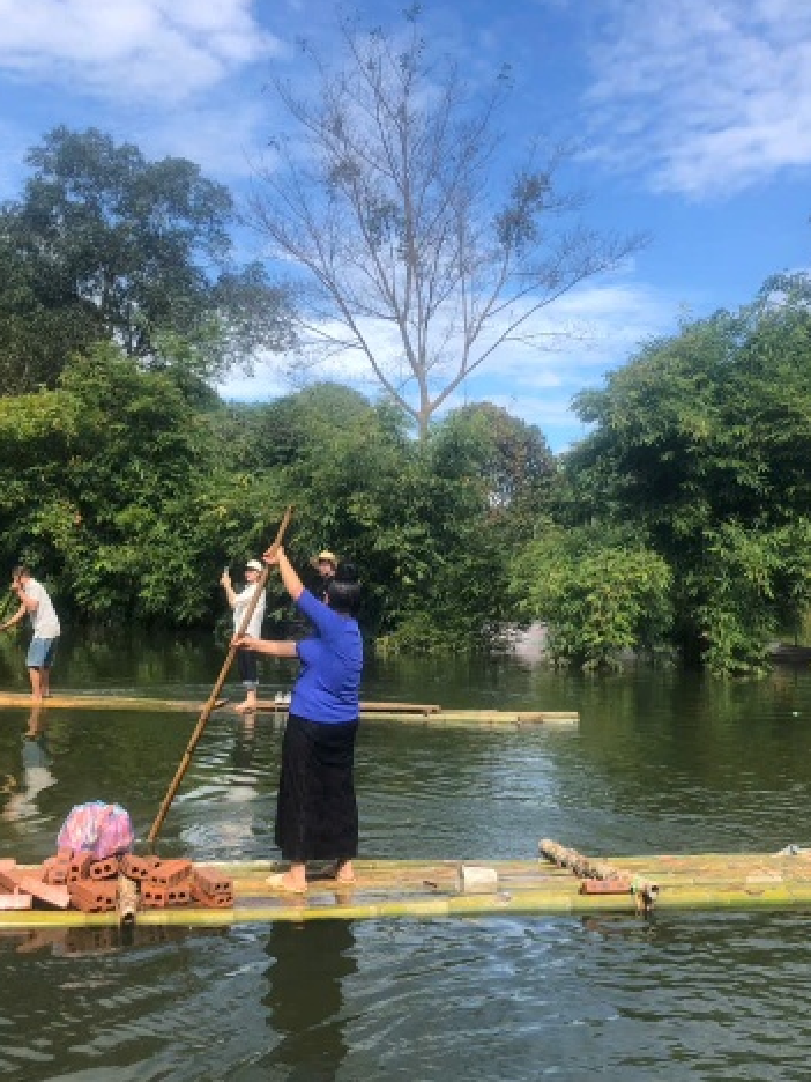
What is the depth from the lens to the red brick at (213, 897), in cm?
555.1
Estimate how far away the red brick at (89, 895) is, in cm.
540.6
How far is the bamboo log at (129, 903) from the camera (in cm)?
538.7
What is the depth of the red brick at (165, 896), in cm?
550.8
